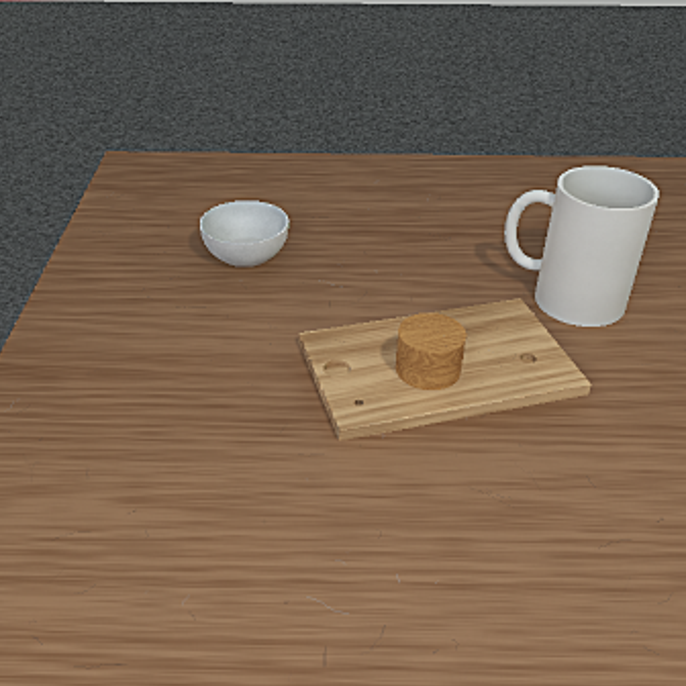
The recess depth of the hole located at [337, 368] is 0.005 m.
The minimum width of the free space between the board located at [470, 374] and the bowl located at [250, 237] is 0.112 m.
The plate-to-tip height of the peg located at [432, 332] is 0.035 m.
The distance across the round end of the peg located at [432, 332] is 0.050 m.
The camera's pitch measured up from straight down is 53°.
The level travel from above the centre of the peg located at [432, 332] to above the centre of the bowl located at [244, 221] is 0.243 m.
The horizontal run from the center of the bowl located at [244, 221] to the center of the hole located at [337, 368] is 0.206 m.
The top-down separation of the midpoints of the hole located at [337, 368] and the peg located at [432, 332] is 0.070 m.
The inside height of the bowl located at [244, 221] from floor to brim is 0.032 m.
